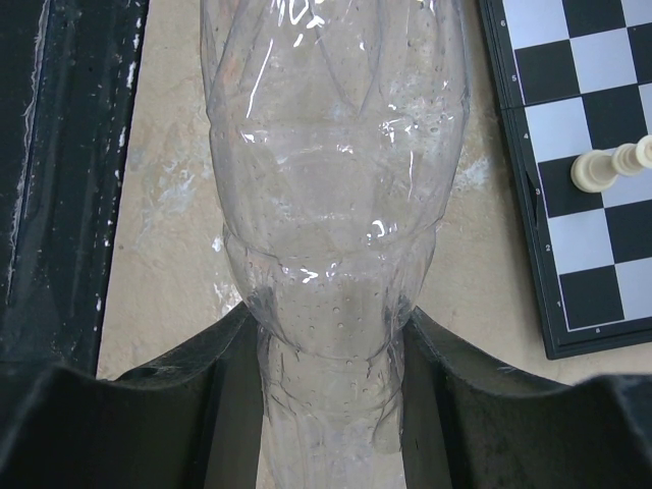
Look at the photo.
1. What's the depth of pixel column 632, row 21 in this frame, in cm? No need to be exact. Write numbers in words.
Twenty-five centimetres
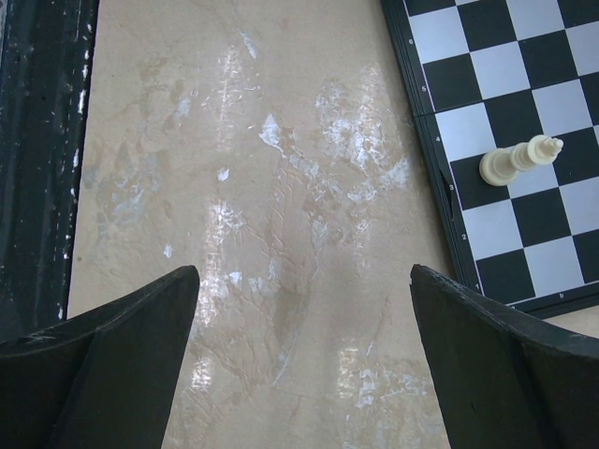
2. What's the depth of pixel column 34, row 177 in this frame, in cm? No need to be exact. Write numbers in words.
Twenty-seven centimetres
